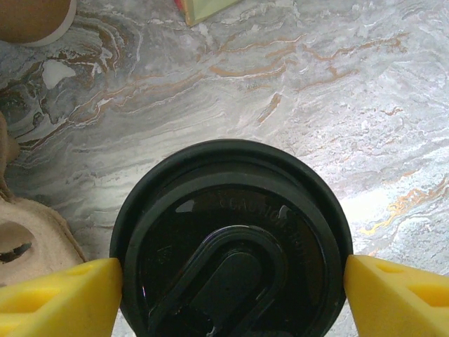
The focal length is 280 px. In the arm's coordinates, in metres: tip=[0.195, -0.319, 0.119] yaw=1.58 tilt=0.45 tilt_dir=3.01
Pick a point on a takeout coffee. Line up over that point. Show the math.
Takeout coffee: pixel (231, 245)
Spot straight below the gripper: (231, 272)
Offset right in the picture ≈ 0.000 m
Offset up in the picture ≈ 0.010 m
Picture right, in the arm's axes = (cos(yaw), sin(yaw)) = (cos(1.58), sin(1.58)) = (-0.009, 1.000)
Picture up, in the arm's axes = (-sin(yaw), cos(yaw)) = (-1.000, -0.009)
Move = offset right × picture right + offset up × picture up = 0.000 × (-0.009, 1.000) + 0.010 × (-1.000, -0.009) = (-0.010, 0.000) m
New position = tip + move = (0.195, -0.319) + (-0.010, 0.000) = (0.185, -0.319) m
Length of the move = √((-0.010)² + 0.000²) = 0.010 m
Lined up before the move (within 0.02 m)? 0.010 < 0.02, so yes
